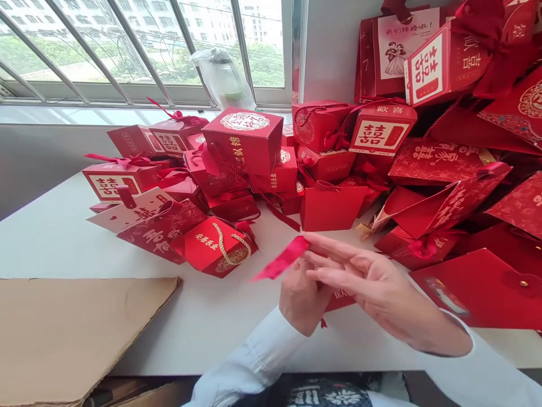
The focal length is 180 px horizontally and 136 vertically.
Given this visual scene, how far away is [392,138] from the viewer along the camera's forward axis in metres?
0.289

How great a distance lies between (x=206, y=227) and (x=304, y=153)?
0.278 meters

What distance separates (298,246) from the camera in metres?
0.199

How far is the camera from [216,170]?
0.904 feet

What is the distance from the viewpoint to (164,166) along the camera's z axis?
47.8 centimetres

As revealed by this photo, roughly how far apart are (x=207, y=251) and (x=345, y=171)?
0.348 metres

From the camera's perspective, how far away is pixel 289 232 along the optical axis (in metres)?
0.414

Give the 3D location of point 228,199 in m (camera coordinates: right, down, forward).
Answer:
(-0.079, -0.010, 0.364)

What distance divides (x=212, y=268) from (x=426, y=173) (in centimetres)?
43.0

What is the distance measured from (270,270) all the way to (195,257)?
0.166 meters

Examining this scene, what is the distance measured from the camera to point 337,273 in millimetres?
152

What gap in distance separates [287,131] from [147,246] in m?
0.402

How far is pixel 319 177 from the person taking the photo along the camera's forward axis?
1.264 ft

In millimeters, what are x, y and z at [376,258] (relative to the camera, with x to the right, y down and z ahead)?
(97, 68, 151)

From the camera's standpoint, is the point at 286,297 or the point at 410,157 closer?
the point at 286,297

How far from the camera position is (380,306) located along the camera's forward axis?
12.2 cm

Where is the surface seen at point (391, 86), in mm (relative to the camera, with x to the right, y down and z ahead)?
(202, -263, 272)

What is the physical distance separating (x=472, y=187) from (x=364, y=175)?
7.86 inches

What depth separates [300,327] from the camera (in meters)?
0.188
